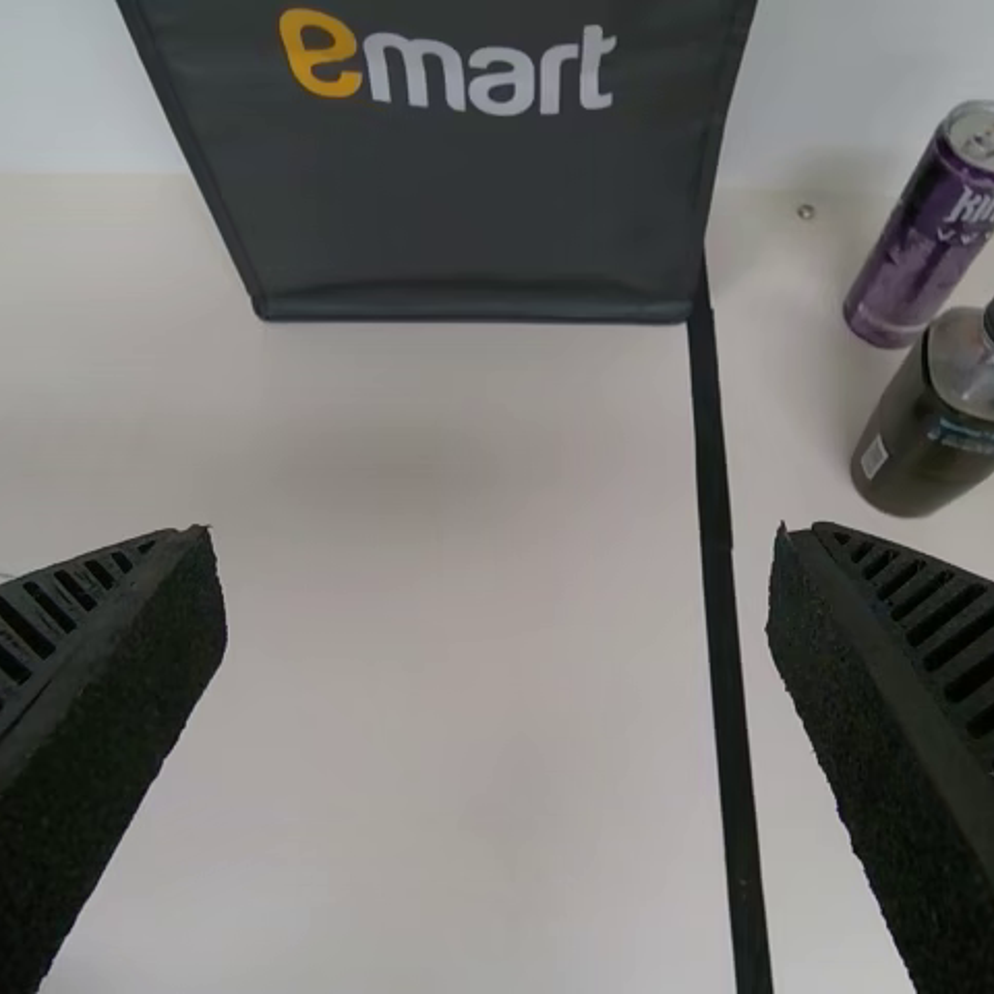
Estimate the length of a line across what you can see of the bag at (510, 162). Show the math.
Physical span ≈ 28.0 cm
Edges: (189, 162), (715, 162)
Span in the image = 715 - 189 = 526 px
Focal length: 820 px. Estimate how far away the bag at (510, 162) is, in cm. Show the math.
Depth = focal length * physical span / span in the image = 820 * 28.0 / 526 = 43.7 cm
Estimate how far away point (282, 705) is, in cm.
43.4
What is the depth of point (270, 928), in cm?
38.7
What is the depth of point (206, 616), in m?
0.112
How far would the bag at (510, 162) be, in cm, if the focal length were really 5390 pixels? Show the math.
Depth = focal length * physical span / span in the image = 5390 * 28.0 / 526 = 286.9 cm
